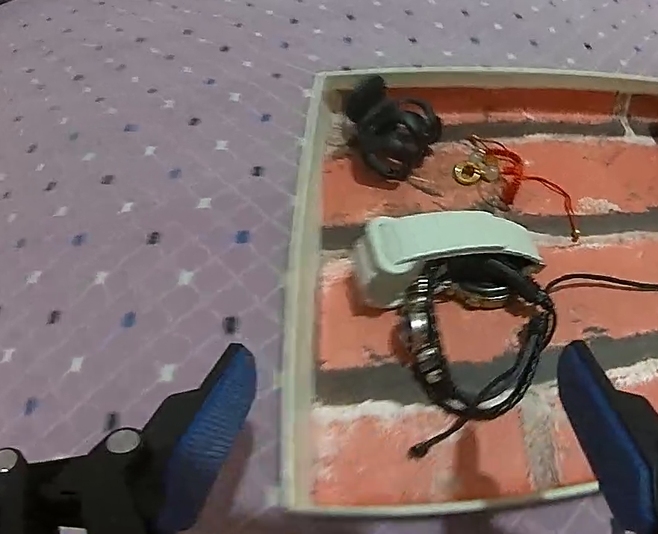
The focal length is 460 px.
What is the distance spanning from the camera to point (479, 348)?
0.188m

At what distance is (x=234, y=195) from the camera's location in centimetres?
25.6

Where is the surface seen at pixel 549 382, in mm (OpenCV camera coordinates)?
(91, 51, 174)

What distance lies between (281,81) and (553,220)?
216 mm

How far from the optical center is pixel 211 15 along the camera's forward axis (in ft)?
1.366

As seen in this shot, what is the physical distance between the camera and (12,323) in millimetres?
219

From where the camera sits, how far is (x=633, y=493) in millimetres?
60

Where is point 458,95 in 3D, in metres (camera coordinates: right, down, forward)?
(0.080, -0.108, 0.268)

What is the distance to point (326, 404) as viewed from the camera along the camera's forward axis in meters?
0.184

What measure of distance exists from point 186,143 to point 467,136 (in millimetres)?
181

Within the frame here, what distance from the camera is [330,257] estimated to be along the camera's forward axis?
0.226 metres

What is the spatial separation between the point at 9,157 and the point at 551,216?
0.410 meters

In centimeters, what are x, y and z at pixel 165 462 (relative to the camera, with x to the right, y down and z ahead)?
(-3.1, 3.6, 7.6)

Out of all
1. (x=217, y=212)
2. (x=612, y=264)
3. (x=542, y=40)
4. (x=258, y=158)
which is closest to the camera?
(x=612, y=264)

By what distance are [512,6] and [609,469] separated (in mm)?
442

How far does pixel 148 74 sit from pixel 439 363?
33.7 centimetres

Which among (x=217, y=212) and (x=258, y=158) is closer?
(x=217, y=212)

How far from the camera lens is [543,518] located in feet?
0.472

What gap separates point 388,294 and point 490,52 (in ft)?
0.815

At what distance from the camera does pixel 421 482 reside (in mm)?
161

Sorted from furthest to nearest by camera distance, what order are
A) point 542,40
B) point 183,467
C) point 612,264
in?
point 542,40 > point 612,264 > point 183,467

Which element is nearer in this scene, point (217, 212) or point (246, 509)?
point (246, 509)

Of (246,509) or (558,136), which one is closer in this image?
(246,509)
